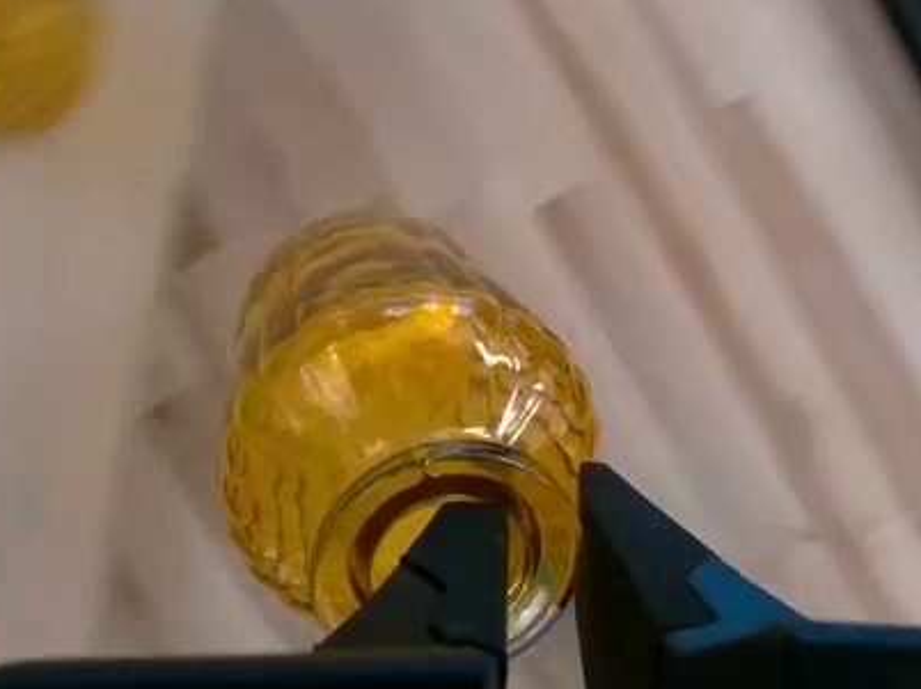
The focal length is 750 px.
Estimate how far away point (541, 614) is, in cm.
9.5
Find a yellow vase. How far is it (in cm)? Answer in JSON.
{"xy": [413, 408], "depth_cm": 10.1}
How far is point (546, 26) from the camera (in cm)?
34.7
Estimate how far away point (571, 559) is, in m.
0.08
